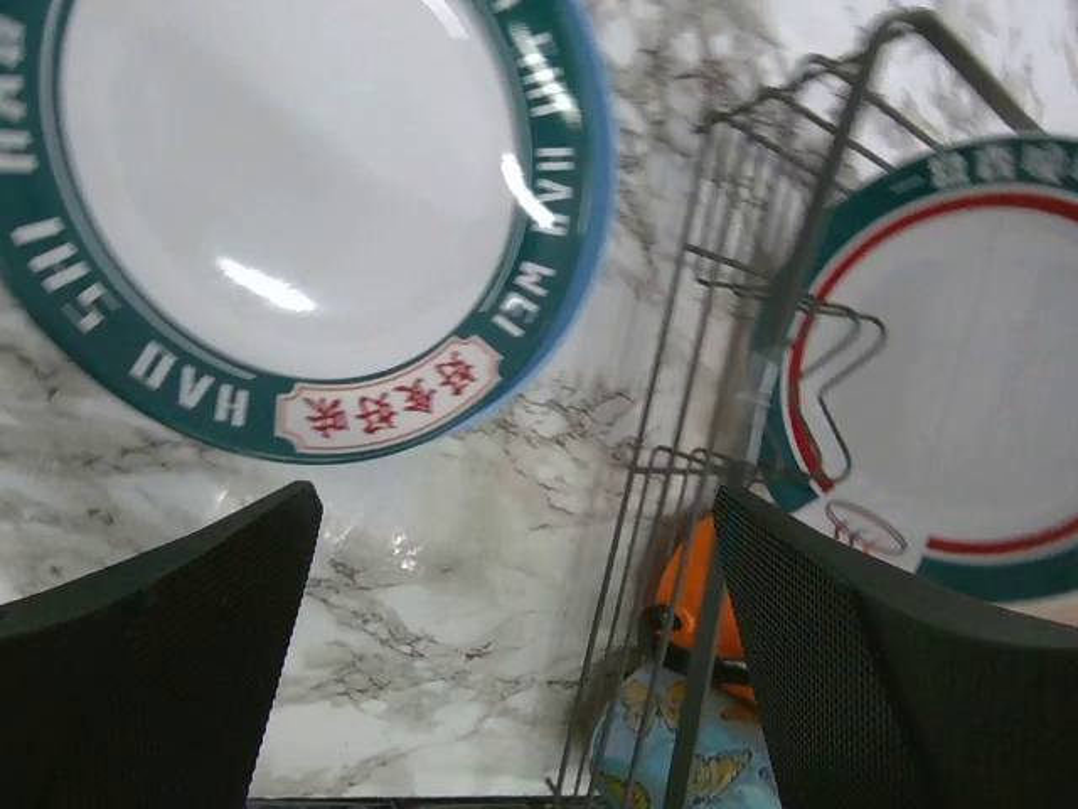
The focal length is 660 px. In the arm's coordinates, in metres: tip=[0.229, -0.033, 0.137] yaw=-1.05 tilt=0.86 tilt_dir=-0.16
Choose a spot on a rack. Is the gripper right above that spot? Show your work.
Rack: at (777, 160)
Where the gripper would land: (355, 411)
Error right in the image ≈ 0.258 m
Error up in the image ≈ 0.101 m
Image right, in the arm's axes = (cos(yaw), sin(yaw)) = (cos(-1.05), sin(-1.05)) = (0.498, -0.867)
Image up, in the arm's axes = (-sin(yaw), cos(yaw)) = (0.867, 0.498)
Move = error right × image right + error up × image up = 0.258 × (0.498, -0.867) + 0.101 × (0.867, 0.498) = (0.216, -0.173) m
Target = tip + move = (0.229, -0.033) + (0.216, -0.173) = (0.445, -0.206) m
Distance to move = √(0.216² + (-0.173)²) = 0.277 m
Lined up (within 0.02 m)? 0.277 ≥ 0.02, so no
